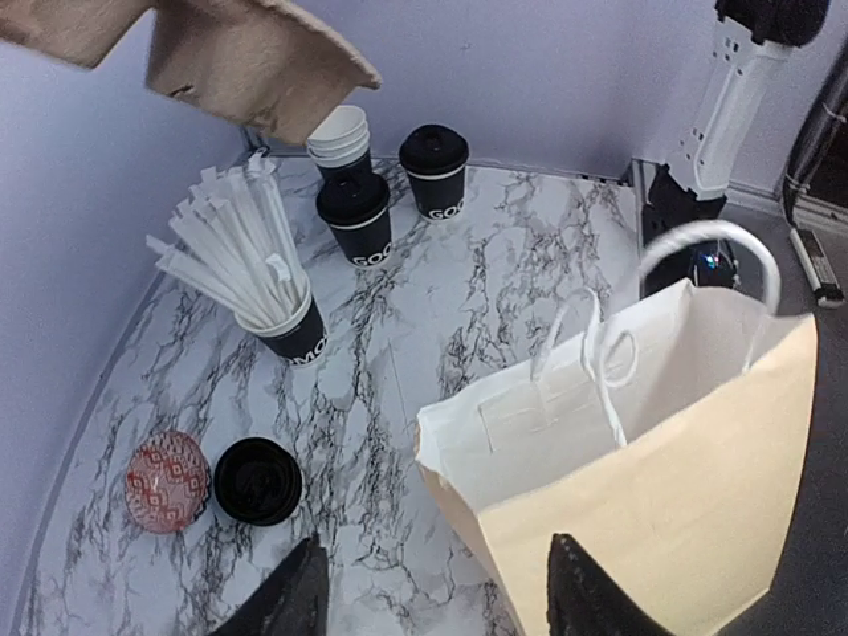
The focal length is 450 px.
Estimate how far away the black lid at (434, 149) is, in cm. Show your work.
Real size ≈ 8.5 cm
Endpoints: (400, 149), (468, 149)
Size in the image = 468 - 400 = 68 px
Distance from the camera = focal length × real size / size in the image = 450 × 8.5 / 68 = 56.2 cm
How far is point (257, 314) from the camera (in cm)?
44.9
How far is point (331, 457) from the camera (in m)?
0.46
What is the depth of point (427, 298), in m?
0.55
